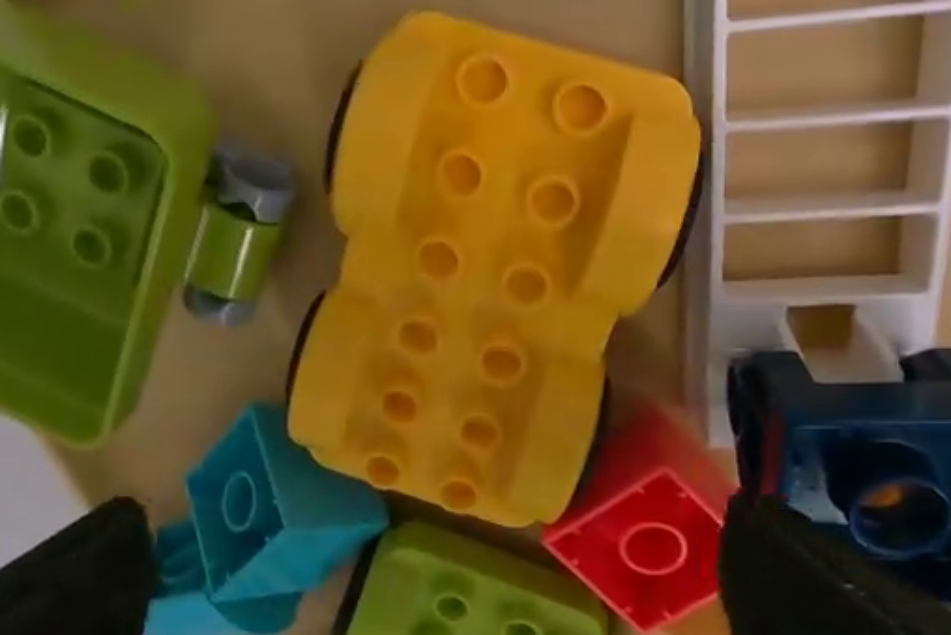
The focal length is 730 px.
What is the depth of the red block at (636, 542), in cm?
14.8
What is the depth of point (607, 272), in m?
0.118
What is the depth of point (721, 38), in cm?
12.3
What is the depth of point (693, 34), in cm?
13.0
